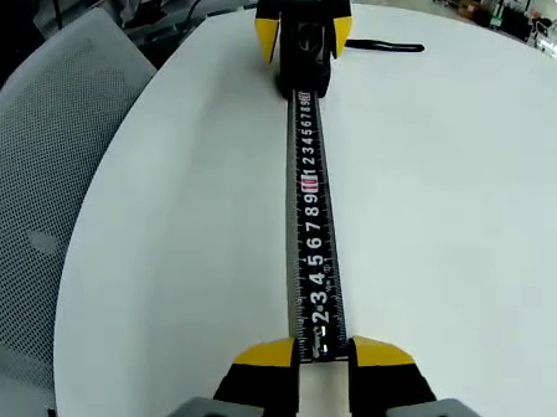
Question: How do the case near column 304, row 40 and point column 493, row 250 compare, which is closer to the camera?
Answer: point column 493, row 250

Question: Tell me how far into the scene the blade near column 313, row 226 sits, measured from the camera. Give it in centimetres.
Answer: about 14.7 centimetres

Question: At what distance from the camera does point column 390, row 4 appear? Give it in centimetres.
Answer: about 271.4 centimetres

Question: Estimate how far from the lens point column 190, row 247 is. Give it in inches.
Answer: about 6.6 inches

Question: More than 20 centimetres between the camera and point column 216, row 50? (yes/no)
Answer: yes

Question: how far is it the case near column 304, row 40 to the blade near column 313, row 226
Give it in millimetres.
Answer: about 161 millimetres

